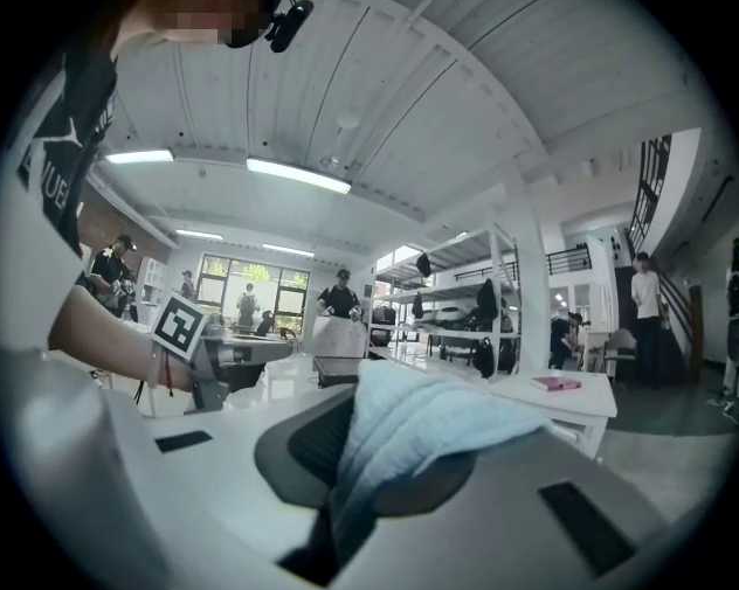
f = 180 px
### Tell me if the spot at pixel column 407, row 165 is farther away than the spot at pixel column 336, row 379.
yes

### Give me the difference in range between the spot at pixel column 326, row 283 and the spot at pixel column 344, row 134, the first being farther. In m, please.
4.05 metres

### Less than 0.7 metres from the camera: is that where the spot at pixel column 292, row 146 is?
no

### Could you work out the distance between the spot at pixel column 520, row 272 and the spot at pixel column 336, row 379? In m, please.
1.80 metres

### the depth at the spot at pixel column 520, row 272? In m, please.
1.29 metres

### Check: the spot at pixel column 439, row 313 nearer than 0.9 metres to camera?
no

